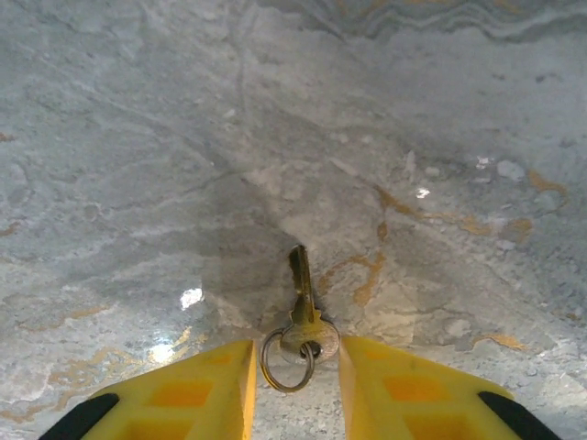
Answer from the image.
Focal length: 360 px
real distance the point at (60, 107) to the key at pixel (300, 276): 6.4 cm
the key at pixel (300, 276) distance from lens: 8.7 cm
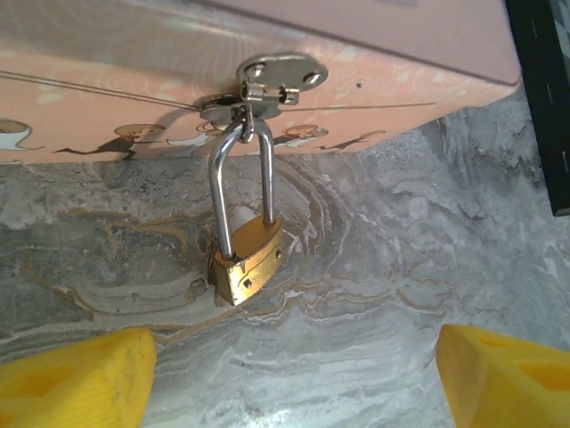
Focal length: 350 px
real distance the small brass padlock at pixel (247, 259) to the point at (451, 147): 22.2 cm
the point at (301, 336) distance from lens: 15.9 cm
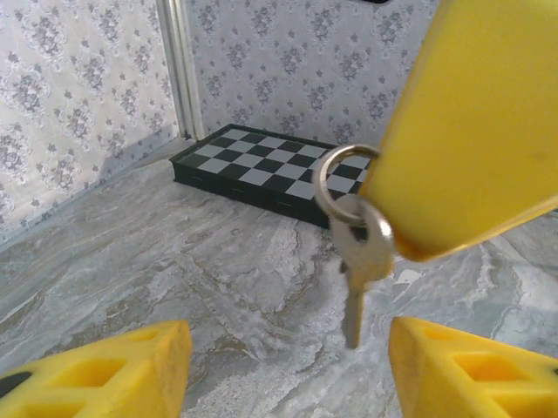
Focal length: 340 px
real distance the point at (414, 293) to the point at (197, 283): 25.2 cm
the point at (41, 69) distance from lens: 48.5 cm
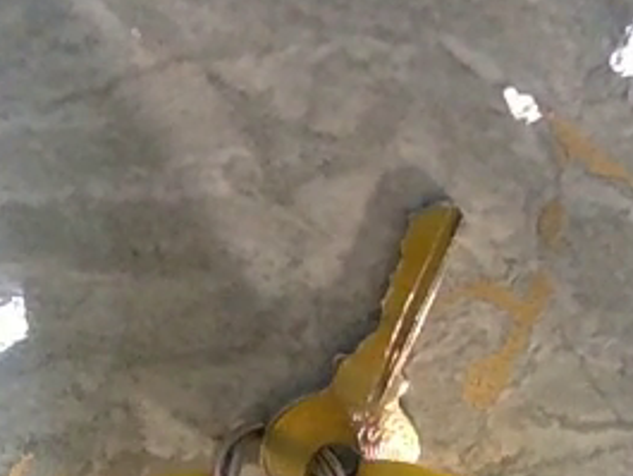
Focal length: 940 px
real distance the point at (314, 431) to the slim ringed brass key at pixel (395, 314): 1.5 cm
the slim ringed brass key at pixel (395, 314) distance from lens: 8.9 cm
